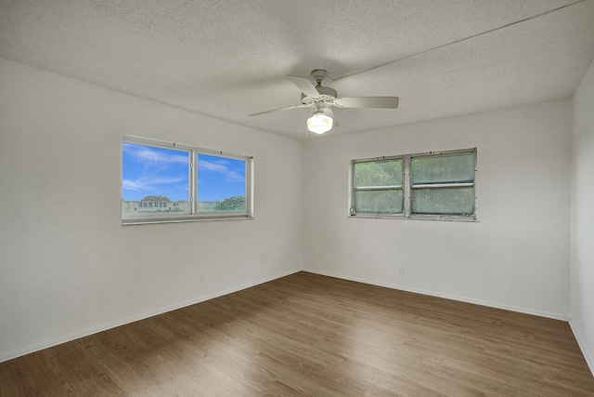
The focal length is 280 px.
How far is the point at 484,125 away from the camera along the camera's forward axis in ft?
12.0

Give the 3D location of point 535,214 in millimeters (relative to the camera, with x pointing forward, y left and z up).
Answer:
(3340, -2831, -187)

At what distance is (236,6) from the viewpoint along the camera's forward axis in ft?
5.57

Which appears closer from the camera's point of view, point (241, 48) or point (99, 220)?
point (241, 48)

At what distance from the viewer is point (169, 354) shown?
8.07ft

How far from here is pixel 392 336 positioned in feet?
9.26

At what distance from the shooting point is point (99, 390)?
200cm

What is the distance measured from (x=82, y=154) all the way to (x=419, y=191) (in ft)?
13.8

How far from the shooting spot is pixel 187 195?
3.79m

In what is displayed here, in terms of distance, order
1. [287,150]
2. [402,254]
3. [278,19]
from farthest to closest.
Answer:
[287,150] → [402,254] → [278,19]

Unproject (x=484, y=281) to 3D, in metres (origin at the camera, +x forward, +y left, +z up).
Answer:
(3.64, -2.43, -1.07)

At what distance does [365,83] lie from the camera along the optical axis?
8.94 feet

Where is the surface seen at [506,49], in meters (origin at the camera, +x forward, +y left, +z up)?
(2.14, -1.59, 1.13)

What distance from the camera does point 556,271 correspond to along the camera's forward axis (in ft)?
10.6

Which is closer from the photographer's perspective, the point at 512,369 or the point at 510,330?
the point at 512,369

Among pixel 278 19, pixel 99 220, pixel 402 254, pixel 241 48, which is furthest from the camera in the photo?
pixel 402 254

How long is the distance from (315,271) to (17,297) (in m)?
4.02

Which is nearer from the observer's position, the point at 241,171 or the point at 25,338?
the point at 25,338

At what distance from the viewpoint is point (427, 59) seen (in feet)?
7.56

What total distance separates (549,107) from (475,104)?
2.63 ft

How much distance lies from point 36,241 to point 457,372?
146 inches

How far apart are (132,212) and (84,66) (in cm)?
154

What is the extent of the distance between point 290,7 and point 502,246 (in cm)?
364
